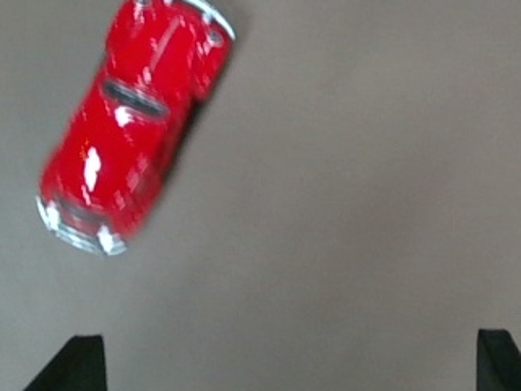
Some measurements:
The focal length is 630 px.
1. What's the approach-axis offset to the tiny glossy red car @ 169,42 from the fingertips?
8.7 cm
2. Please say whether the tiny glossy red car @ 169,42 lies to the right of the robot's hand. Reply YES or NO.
NO
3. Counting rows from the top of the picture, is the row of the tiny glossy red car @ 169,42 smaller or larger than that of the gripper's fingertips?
smaller
